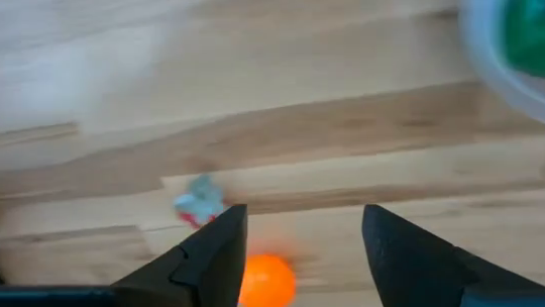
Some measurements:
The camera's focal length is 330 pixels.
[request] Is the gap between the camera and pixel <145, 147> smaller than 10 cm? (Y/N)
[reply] N.
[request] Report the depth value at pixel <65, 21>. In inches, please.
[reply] The depth is 8.2 in.
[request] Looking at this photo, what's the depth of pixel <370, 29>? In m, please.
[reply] About 0.191 m from the camera.
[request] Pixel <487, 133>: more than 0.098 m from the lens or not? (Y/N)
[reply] Y.
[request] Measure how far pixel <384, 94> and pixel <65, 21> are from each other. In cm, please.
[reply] approx 20.6 cm
